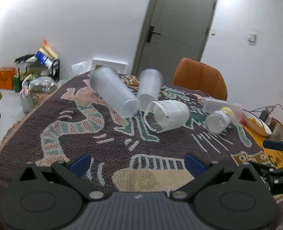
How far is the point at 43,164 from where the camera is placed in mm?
168

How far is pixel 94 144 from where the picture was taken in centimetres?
24.0

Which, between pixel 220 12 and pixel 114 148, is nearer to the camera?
pixel 114 148

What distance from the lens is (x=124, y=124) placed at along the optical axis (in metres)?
0.316

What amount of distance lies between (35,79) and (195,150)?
4.938 feet

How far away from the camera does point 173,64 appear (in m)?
1.847

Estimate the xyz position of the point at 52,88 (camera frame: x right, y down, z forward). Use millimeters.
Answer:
(-853, -259, 1153)

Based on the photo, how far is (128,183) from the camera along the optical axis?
191 mm

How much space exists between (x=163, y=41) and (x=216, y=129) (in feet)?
5.402

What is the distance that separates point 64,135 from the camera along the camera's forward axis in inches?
9.32

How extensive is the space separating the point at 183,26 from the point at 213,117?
1731 mm

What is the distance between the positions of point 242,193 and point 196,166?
0.213 feet

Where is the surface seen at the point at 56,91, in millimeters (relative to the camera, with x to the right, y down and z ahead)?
(-261, -75, 380)

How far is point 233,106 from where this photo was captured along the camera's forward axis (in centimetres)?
43.7

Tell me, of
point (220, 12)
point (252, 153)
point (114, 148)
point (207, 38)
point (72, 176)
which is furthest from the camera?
point (207, 38)

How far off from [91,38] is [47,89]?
89.2cm

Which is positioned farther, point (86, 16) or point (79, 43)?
point (79, 43)

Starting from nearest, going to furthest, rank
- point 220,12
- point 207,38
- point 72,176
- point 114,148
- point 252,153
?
point 72,176, point 114,148, point 252,153, point 220,12, point 207,38

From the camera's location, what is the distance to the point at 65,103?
0.323 m

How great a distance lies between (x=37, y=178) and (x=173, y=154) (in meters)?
0.250

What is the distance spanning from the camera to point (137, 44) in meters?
1.665

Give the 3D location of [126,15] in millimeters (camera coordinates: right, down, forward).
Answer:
(-174, -1229, 1448)

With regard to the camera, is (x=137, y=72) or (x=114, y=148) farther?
(x=137, y=72)
